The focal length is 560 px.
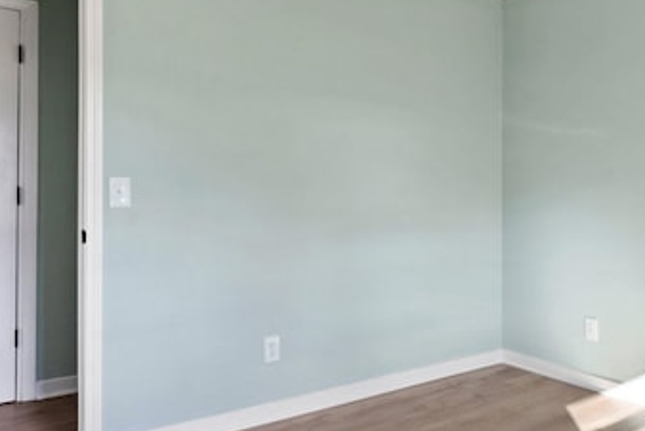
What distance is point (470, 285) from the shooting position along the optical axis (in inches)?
146

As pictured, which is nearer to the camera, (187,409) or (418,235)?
(187,409)

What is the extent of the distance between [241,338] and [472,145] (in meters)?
1.94

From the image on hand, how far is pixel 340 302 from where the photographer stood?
3208 millimetres

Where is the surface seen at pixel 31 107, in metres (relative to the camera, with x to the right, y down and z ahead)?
(-1.64, -0.63, 3.57)

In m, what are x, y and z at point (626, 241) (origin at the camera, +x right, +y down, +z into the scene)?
(1.74, 0.15, 2.99)

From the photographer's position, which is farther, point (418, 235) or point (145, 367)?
point (418, 235)

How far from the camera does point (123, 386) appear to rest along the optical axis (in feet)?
8.72

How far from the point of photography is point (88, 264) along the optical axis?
258 cm

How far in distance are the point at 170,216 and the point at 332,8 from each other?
1425 millimetres

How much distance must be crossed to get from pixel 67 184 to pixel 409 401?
241cm

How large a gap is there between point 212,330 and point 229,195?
25.9 inches

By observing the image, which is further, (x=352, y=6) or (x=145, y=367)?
(x=352, y=6)

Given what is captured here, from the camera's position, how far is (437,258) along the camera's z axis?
3.58 meters

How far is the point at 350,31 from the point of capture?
3190mm

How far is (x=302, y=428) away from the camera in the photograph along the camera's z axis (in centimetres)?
290

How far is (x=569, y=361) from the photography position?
3.35 m

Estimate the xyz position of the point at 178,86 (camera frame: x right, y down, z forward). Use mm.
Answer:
(-640, -598, 2737)

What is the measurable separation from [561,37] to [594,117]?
0.59 m

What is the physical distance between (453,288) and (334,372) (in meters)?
0.98

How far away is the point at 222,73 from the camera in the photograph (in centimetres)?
284
